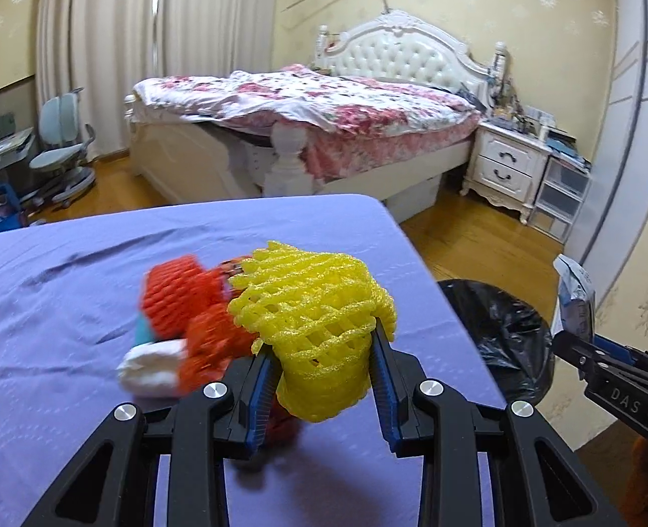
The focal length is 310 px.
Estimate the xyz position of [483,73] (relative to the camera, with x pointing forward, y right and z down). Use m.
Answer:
(1.807, 1.239, -1.460)

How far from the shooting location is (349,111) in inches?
35.66

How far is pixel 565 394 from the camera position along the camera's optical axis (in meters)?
0.51

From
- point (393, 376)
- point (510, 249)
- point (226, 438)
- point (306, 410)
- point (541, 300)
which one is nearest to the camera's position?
point (226, 438)

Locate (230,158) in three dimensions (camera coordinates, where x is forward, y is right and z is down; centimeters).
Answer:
(95.6, -31.1, -34.8)

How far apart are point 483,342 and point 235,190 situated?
34.47 inches

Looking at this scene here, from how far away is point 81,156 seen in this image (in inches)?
66.11

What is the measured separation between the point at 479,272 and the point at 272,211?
1261 mm

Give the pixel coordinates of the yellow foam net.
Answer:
[315,319]

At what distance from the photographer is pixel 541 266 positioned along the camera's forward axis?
1.43 metres

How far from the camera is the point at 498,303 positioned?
50.0 centimetres

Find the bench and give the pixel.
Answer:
[45,319]

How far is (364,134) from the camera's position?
0.93m

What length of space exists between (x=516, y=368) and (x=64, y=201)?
8.429 feet

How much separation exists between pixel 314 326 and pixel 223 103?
1015 mm

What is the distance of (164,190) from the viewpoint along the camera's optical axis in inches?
66.60

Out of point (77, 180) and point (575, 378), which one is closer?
point (575, 378)

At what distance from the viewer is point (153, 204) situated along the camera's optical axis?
1687 mm

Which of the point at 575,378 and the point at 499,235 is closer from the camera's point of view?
the point at 575,378
